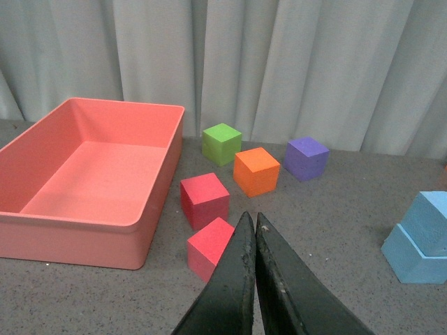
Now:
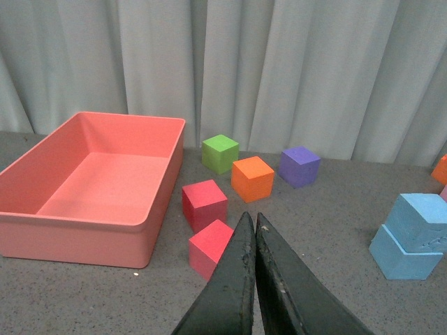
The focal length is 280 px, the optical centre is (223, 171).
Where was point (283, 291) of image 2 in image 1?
on the gripper
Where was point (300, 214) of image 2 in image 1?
[307, 210]
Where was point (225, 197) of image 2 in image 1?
[226, 192]
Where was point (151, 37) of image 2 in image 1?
[148, 16]
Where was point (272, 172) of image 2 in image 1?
[277, 164]
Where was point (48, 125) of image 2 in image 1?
[39, 112]
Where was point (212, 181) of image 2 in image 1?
[213, 174]
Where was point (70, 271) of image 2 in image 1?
[58, 272]
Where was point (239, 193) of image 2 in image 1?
[242, 187]
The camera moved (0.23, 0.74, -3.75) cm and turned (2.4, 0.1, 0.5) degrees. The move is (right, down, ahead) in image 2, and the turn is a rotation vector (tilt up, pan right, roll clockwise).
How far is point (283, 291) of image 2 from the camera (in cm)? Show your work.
Match in image 1: it moves with the camera, so can't triangulate
Depth by eye ~ 6.5 cm
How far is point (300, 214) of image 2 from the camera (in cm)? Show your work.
Match in image 1: (307, 210)
Lens distortion: small
Without the rotation = (307, 210) rotated by (-2.4, -0.1, -0.5) degrees = (307, 221)
Shift in x = 307 - 300 = 7 px, too small to triangulate
Depth by eye ~ 52.9 cm
